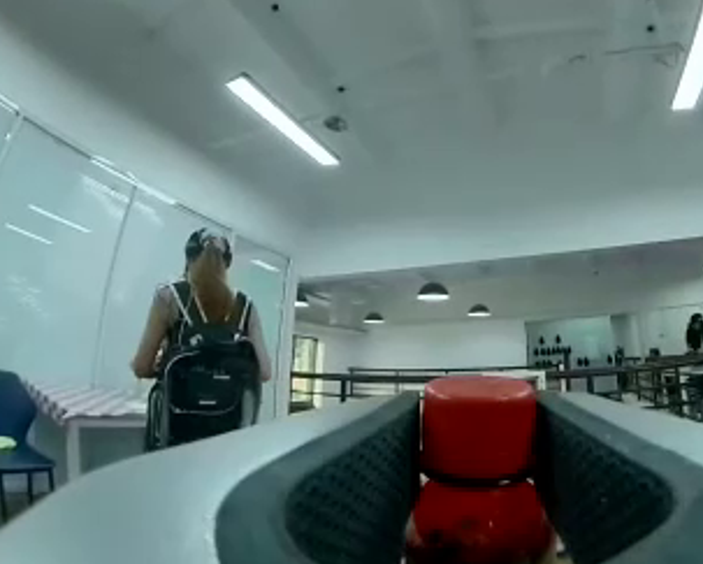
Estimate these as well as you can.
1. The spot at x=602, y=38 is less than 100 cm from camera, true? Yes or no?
No
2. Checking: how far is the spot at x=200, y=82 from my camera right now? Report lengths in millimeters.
3287
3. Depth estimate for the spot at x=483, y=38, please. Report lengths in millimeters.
2416
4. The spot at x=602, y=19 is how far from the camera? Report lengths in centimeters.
186.0
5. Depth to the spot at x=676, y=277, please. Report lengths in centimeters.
381.4
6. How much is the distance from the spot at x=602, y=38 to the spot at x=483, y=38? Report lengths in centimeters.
107.5
